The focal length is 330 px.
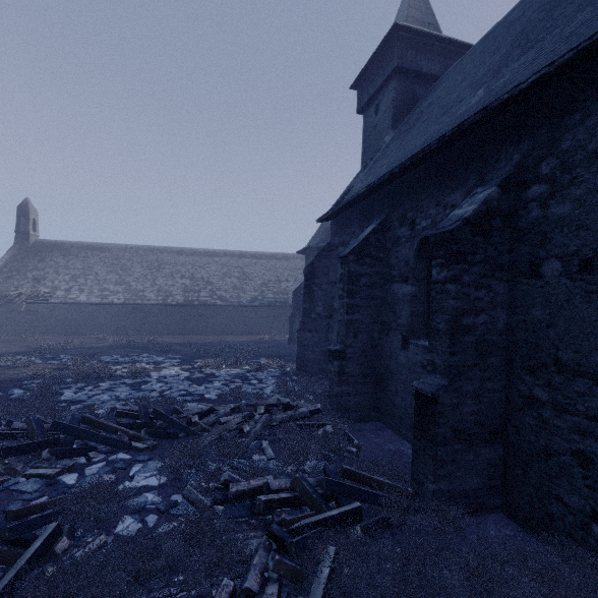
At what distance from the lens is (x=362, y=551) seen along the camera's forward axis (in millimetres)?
4305

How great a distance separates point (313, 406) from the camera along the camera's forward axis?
942 centimetres

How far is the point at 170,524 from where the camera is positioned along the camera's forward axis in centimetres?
515

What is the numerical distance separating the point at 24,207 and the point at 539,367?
4231cm

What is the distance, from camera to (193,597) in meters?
3.86

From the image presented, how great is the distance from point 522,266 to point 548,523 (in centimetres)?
400

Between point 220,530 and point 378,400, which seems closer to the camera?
point 220,530

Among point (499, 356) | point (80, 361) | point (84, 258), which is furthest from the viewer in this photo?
point (84, 258)

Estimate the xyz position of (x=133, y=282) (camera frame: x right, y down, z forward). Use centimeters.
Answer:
(-1604, -163, 3117)

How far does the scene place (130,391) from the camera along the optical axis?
12.1 meters

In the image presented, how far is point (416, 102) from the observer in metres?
15.0

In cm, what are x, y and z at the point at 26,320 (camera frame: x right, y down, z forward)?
(-2327, 187, 2729)

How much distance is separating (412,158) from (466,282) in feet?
12.3

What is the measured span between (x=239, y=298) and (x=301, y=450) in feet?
84.8

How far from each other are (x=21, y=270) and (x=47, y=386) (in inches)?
1000

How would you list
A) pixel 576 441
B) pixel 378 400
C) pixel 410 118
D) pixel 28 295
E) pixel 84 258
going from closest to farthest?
pixel 576 441, pixel 378 400, pixel 410 118, pixel 28 295, pixel 84 258

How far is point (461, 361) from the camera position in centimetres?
562

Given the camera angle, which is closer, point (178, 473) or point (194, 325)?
point (178, 473)

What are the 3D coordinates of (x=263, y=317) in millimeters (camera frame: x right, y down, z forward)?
(-3550, 1886, 32552)

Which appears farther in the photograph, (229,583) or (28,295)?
(28,295)

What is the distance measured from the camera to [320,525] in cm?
480

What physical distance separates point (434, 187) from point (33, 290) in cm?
3337

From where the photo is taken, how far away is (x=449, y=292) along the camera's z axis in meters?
5.73
